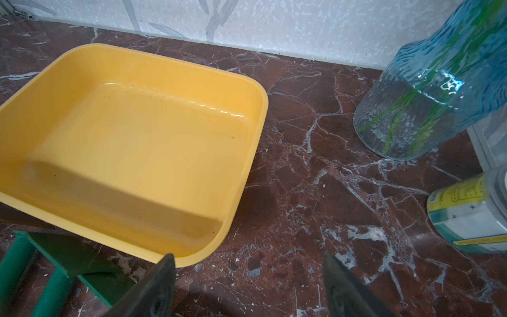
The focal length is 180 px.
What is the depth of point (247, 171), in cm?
20.3
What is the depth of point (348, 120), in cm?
32.8
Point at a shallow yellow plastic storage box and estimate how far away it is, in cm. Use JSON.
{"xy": [131, 131], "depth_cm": 31.0}
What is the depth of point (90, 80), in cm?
33.2
